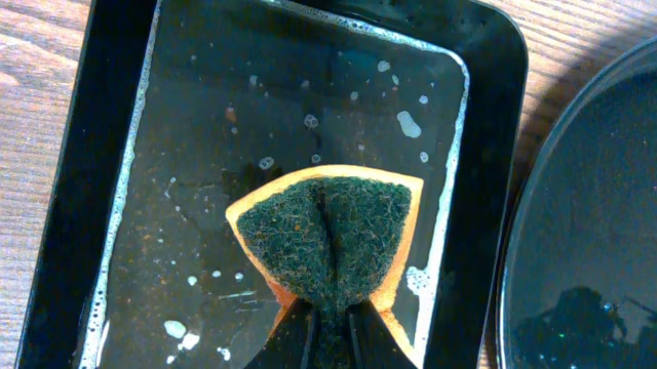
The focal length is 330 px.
> How far is the spot at (27,252) to the spot at (375,73) in centimetres? Round it. Return JSON.
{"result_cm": 19}
> How far is the spot at (192,56) to the spot at (234,96) in centimetres? Round it. Return JSON.
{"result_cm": 3}
> How far is the spot at (290,114) to the spot at (293,191) in centimetres? Round it. Return JSON.
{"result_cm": 8}
> Checking: how far is the spot at (192,56) from my camera right now in centimetres? Round it. Return JSON.
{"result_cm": 16}
